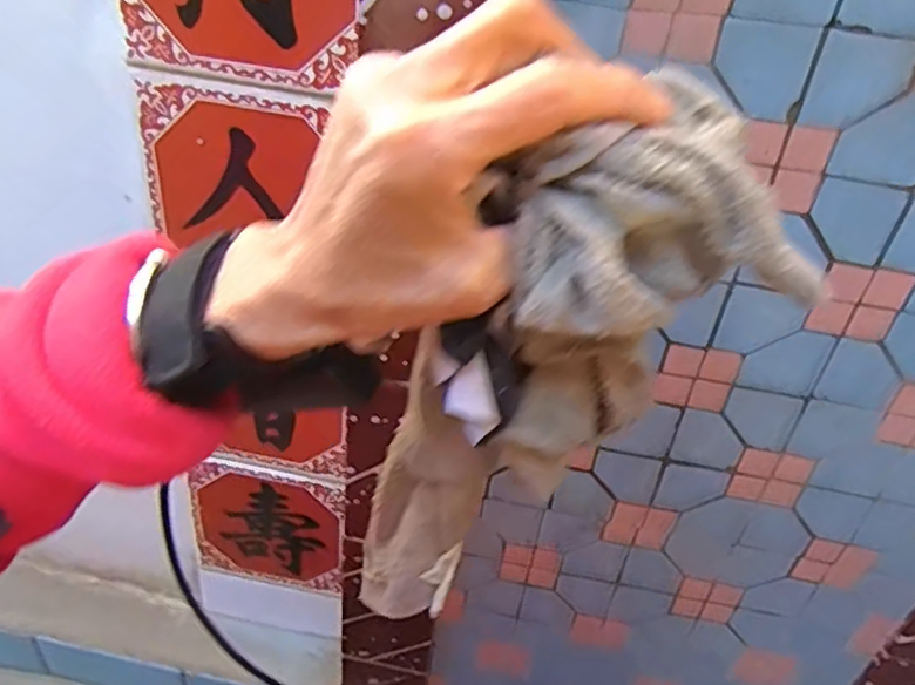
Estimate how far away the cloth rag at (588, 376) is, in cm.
28.3
